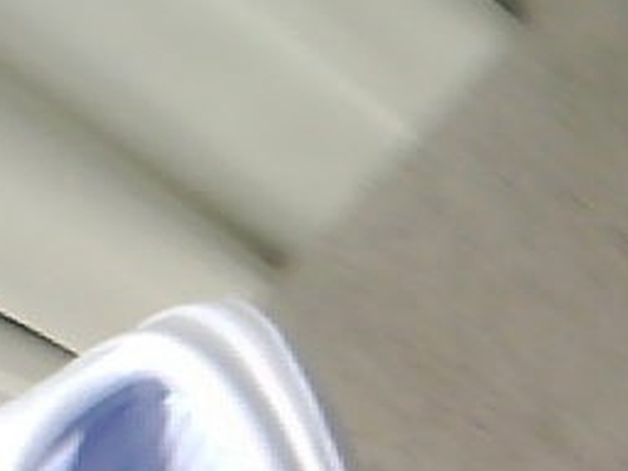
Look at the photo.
Estimate the distance between the camera and point (8, 263). 571 mm, roughly.
Depth reading at point (457, 47)? About 538 mm.
How far is point (104, 87) to point (199, 192)? My estimate is 69 mm.
Find the depth of point (342, 50). It's about 537 mm away.
